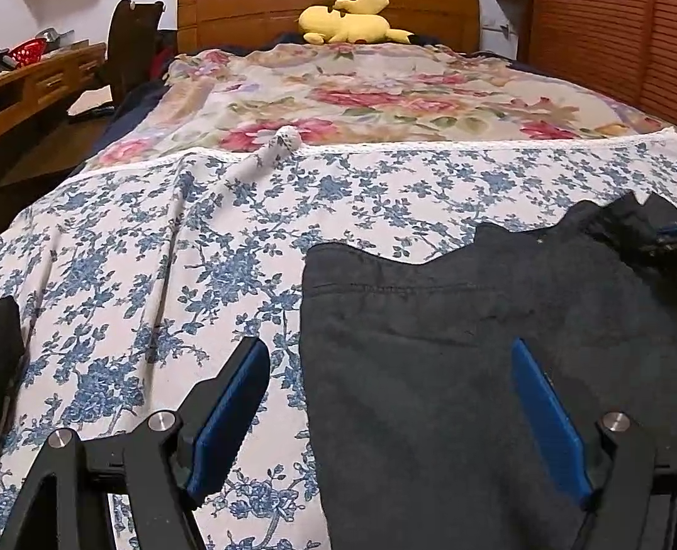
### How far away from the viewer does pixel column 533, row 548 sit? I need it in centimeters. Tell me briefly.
It's roughly 13.1 cm from the lens.

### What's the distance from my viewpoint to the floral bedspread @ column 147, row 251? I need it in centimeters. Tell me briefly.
Roughly 35.7 cm.

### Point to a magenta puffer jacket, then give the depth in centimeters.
The camera can't see the magenta puffer jacket from here.

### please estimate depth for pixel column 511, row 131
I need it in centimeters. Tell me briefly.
Estimated at 62.8 cm.

